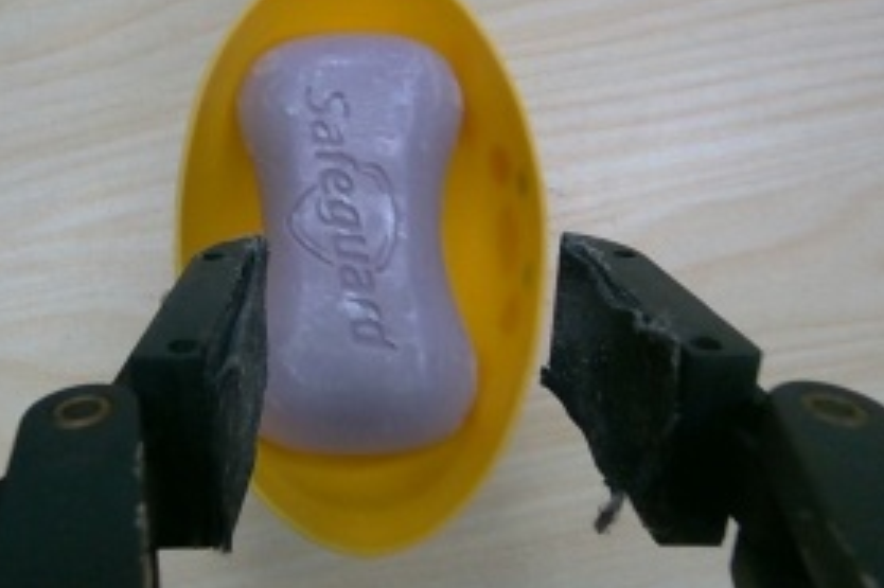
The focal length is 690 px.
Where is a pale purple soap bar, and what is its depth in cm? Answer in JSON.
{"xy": [348, 96], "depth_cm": 15.3}
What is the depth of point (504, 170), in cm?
16.0
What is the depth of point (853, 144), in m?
0.213
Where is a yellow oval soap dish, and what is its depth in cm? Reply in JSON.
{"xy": [367, 503], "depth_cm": 13.9}
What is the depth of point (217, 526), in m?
0.074
